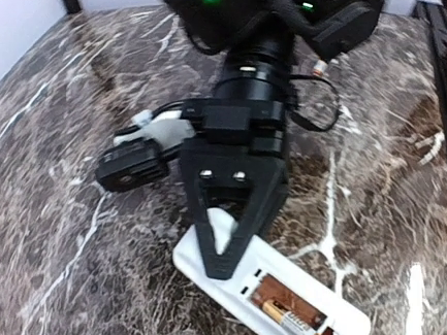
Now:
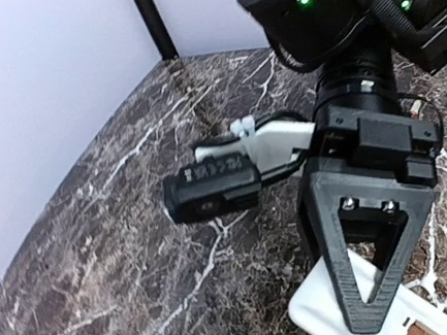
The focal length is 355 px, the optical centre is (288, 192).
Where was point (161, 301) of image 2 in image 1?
[43, 269]
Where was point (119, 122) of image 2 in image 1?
[14, 78]
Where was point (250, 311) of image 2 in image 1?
[133, 278]
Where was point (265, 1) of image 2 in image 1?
moved
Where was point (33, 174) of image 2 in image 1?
out of view
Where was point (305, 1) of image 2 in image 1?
moved
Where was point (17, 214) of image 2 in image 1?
out of view
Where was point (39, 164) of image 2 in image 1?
out of view
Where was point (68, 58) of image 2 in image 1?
out of view
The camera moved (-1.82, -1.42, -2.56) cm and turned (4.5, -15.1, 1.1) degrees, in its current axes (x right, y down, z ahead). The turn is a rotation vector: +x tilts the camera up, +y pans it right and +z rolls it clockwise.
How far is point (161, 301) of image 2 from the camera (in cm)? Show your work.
In image 1: (43, 269)
Lens distortion: too large to triangulate
Depth by eye ≈ 34.4 cm
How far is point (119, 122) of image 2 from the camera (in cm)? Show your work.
In image 1: (14, 78)
Lens distortion: too large to triangulate
Depth by eye ≈ 61.0 cm
